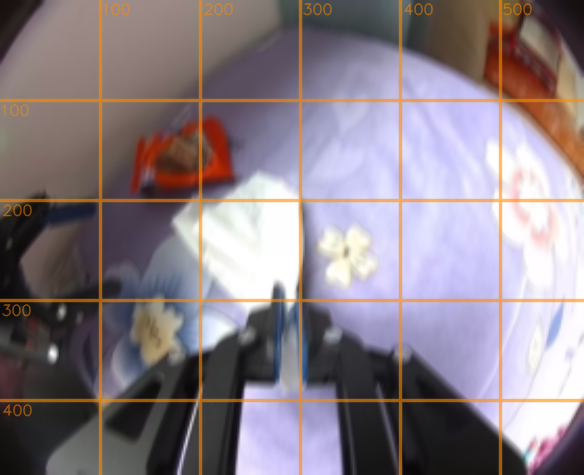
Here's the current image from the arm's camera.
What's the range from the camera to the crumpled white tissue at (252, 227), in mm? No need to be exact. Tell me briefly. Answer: About 147 mm from the camera.
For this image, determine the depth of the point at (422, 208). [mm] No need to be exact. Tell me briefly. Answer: 146 mm.
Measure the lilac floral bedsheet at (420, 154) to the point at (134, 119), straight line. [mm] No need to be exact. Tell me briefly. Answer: It's about 306 mm.
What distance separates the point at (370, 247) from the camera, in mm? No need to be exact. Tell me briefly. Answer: 145 mm from the camera.
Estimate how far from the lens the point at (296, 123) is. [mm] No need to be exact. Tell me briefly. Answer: Roughly 186 mm from the viewpoint.
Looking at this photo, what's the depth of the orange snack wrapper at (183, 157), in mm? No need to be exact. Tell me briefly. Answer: 167 mm.
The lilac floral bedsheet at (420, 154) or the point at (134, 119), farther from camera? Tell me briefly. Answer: That would be the point at (134, 119).
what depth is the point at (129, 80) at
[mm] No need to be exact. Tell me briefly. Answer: The point at (129, 80) sits about 157 mm away.
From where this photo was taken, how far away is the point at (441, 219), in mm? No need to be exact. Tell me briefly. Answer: 141 mm from the camera.
